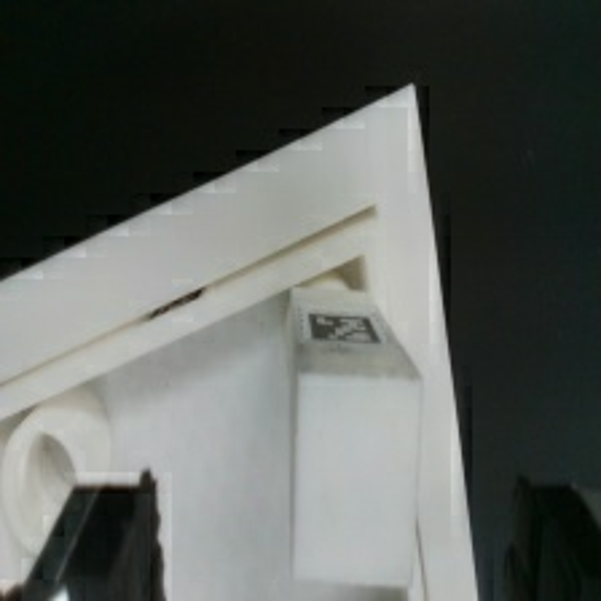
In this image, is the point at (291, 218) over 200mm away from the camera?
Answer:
no
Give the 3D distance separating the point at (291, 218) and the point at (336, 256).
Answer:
19mm
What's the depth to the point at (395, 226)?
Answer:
159mm
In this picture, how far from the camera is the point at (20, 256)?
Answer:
181mm
